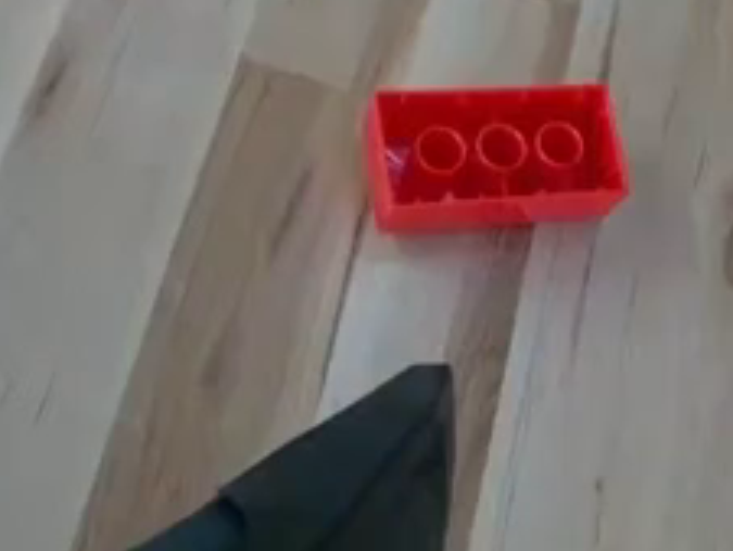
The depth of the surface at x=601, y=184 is 27.8 centimetres.
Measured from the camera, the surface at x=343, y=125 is 29.1 centimetres away.
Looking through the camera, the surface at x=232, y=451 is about 26.5 centimetres away.
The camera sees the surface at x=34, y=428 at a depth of 26.2 centimetres.
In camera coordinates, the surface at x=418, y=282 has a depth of 28.2 centimetres.
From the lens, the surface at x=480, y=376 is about 27.8 centimetres away.
